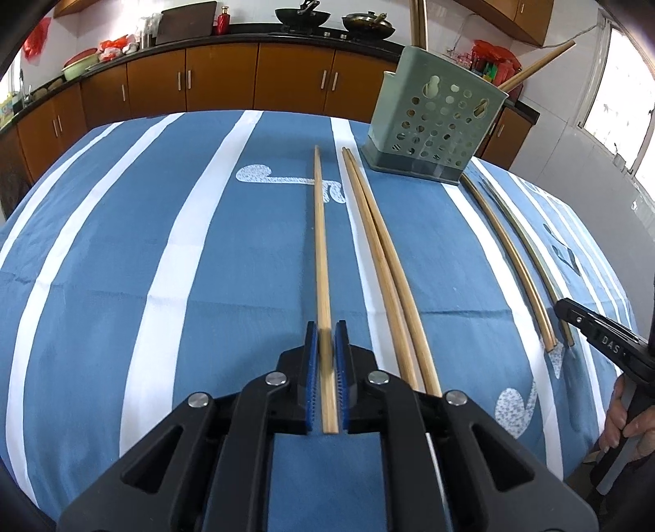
Checking: how far is the spot at pixel (x=300, y=303) from my camera right now (m)?
Answer:
approximately 0.142m
camera to the green perforated utensil basket seen at (x=434, y=127) distance pls
(Unit: m)
Answer:
approximately 0.220m
Depth to the spot at pixel (x=235, y=325), please. (Unit: m)
Answer:
approximately 0.125m
Estimate the camera's range to the spot at pixel (x=343, y=362). (Unit: m)
Answer:
approximately 0.088m
distance camera the spot at pixel (x=385, y=282)
(Unit: m)
Answer:
approximately 0.159m
What's the distance to the spot at pixel (x=344, y=258) from the camera position (m)?
Answer:
approximately 0.170m
How far from the camera would you say the spot at pixel (x=490, y=215) is (m)?
Answer:
approximately 0.252m
